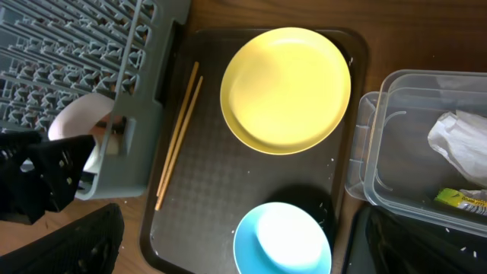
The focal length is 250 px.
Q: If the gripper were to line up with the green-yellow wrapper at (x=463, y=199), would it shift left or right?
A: right
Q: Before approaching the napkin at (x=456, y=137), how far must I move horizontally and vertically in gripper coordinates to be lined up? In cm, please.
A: right 24.1 centimetres, down 4.4 centimetres
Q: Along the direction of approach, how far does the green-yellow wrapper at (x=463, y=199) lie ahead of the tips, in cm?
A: 13.9 centimetres
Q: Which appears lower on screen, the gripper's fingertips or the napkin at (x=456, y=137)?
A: the gripper's fingertips
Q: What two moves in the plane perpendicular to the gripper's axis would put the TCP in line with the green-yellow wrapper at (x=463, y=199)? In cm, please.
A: right 23.6 centimetres, down 9.8 centimetres
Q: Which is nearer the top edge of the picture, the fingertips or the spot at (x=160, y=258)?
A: the fingertips
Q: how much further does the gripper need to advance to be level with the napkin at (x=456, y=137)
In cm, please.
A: 17.9 centimetres
